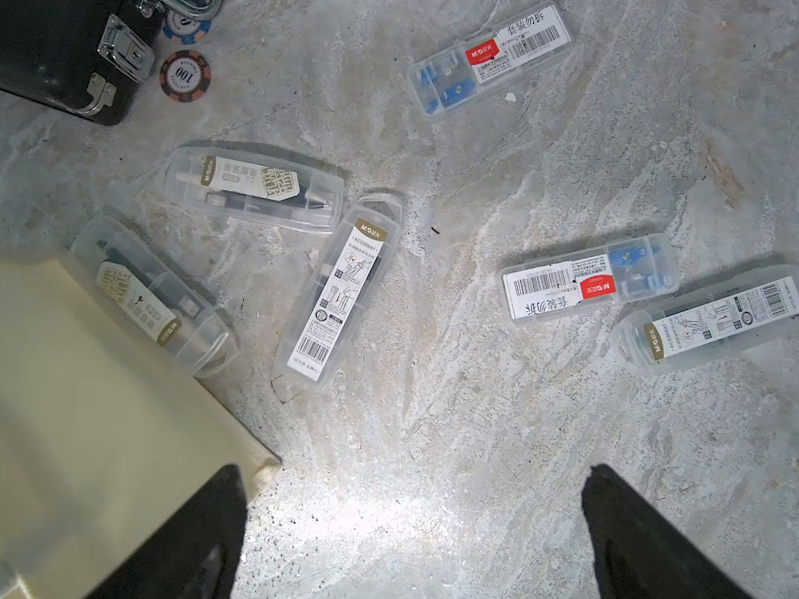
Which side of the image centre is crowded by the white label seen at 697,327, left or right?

Right.

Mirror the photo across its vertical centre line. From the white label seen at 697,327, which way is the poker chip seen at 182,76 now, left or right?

Right.

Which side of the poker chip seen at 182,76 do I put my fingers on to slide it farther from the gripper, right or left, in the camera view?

Right.

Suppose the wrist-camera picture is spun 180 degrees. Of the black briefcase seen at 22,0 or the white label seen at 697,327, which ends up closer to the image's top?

The white label.

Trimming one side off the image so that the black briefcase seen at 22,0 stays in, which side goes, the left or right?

Right.

